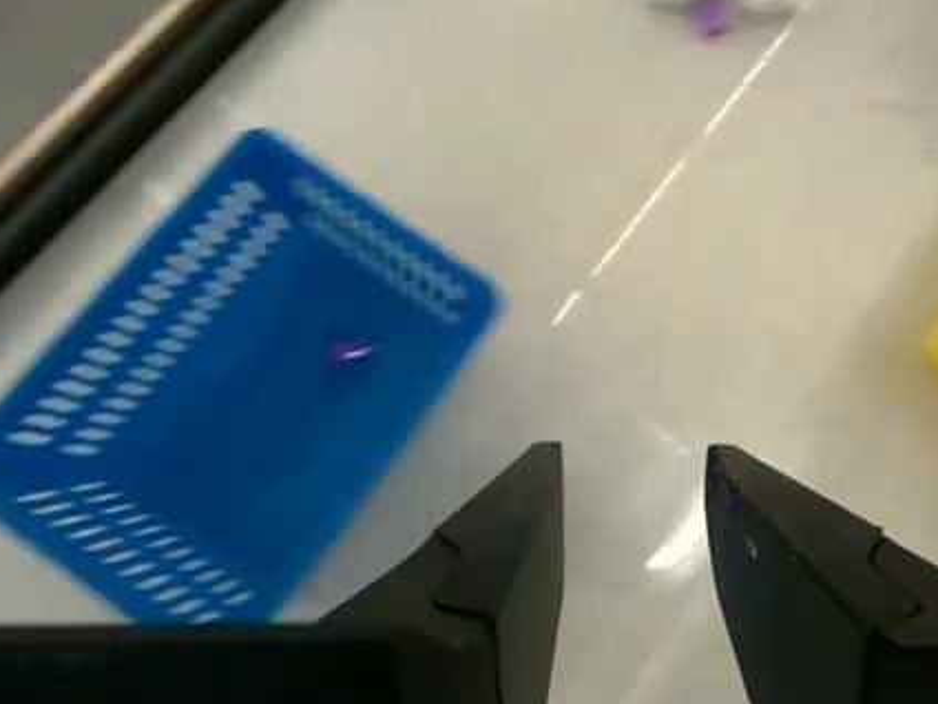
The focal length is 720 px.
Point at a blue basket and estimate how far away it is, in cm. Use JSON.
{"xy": [180, 454], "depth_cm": 28.1}
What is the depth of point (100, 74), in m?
0.310
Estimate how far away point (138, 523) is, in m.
0.263
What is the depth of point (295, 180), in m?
0.268
